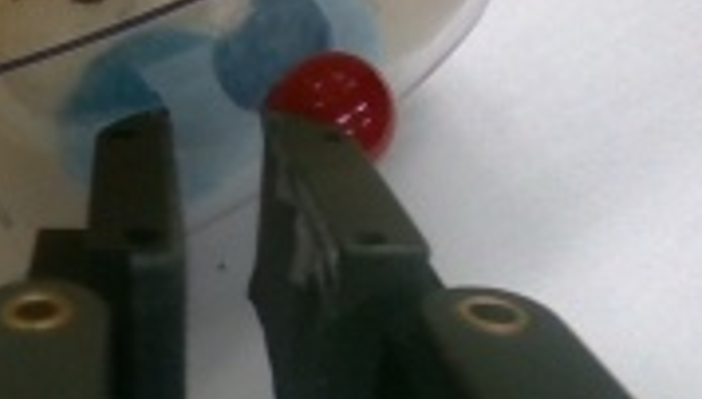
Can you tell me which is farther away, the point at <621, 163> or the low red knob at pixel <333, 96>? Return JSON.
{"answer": "point at <621, 163>"}
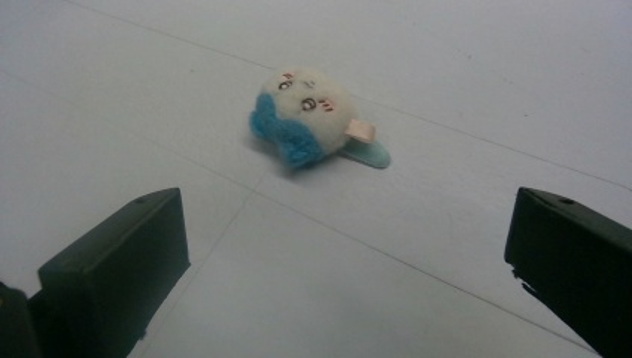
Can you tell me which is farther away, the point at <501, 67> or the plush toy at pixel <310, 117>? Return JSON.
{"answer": "point at <501, 67>"}
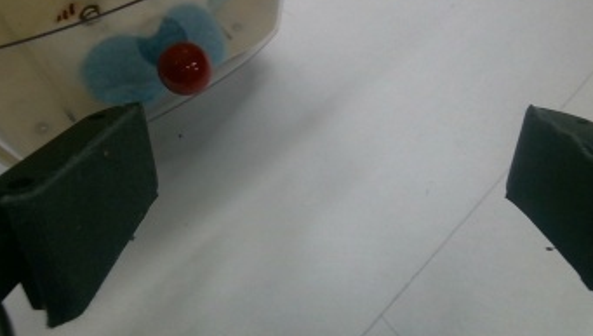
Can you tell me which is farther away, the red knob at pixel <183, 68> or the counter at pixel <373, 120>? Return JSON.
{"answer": "counter"}
